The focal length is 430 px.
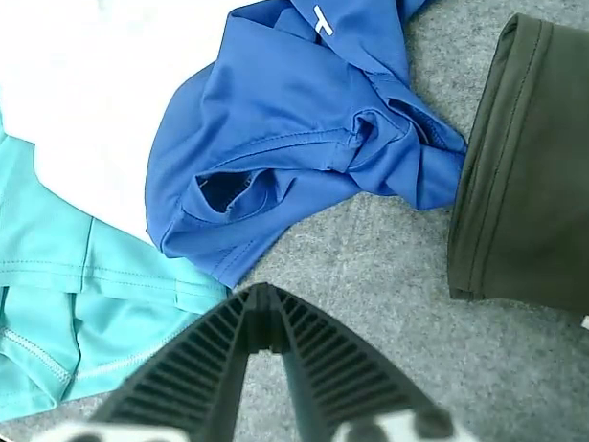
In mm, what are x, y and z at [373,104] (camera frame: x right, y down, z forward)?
(42, -62, 231)

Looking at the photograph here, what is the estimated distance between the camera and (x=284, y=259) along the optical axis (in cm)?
28.3

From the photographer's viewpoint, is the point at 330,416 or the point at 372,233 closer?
the point at 330,416

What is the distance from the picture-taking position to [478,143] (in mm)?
250

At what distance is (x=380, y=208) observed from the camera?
276 mm

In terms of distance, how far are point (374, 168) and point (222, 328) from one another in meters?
0.17

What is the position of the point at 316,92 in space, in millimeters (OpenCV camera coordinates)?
(13, -77, 259)

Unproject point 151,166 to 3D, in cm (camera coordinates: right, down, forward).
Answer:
(-8.7, -3.3, 26.4)

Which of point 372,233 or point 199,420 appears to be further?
point 372,233

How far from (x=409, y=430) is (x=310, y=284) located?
204 millimetres

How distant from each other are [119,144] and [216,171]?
81 mm

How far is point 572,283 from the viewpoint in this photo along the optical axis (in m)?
0.24

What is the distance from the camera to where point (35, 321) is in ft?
0.95

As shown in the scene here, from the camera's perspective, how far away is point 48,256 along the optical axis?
0.28 m

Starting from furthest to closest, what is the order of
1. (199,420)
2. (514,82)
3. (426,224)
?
(426,224), (514,82), (199,420)

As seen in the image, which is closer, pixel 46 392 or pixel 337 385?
pixel 337 385

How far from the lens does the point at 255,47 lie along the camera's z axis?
25.6 centimetres

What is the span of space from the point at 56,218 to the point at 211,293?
10.9 cm

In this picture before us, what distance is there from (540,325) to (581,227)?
6.1 cm

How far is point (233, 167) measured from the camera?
0.25 meters

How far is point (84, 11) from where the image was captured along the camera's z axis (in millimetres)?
287

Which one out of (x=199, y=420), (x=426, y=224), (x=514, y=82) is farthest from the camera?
(x=426, y=224)
